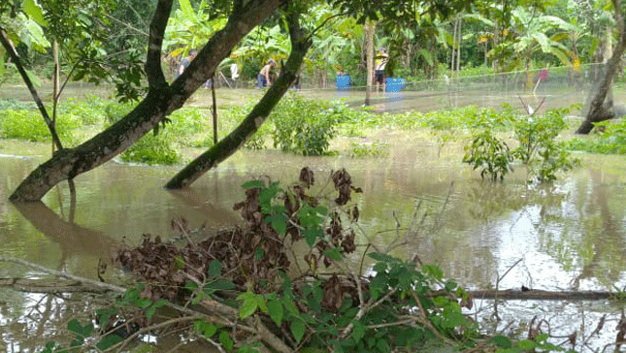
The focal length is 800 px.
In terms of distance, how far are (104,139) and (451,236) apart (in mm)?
3452

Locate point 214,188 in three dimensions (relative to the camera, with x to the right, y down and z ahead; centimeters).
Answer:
(-116, 14, 951)

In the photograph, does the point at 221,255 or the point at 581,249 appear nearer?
the point at 221,255

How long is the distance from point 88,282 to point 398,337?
170 centimetres

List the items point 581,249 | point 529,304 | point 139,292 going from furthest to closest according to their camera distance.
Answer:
1. point 581,249
2. point 529,304
3. point 139,292

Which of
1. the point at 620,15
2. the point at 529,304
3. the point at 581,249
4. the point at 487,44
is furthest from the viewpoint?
the point at 487,44

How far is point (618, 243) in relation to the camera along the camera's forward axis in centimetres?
677

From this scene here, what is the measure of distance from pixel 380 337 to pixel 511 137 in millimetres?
9833

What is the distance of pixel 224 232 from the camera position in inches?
195

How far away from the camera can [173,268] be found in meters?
4.46

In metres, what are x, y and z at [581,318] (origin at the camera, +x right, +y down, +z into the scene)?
(1.61, 0.85, 4.79)

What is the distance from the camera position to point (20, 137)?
44.0 ft

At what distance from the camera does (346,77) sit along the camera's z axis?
91.8 feet

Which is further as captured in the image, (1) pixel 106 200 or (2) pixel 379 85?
(2) pixel 379 85

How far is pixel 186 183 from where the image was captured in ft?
30.1

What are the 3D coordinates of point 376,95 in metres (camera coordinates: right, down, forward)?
(1.71, -2.20, 21.66)

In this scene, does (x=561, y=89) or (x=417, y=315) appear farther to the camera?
(x=561, y=89)

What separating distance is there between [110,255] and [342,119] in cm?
928

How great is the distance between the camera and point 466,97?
18.2 metres

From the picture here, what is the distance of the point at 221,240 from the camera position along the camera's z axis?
193 inches

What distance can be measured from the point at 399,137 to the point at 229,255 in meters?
10.1

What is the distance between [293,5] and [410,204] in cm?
241

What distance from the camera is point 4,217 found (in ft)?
25.2
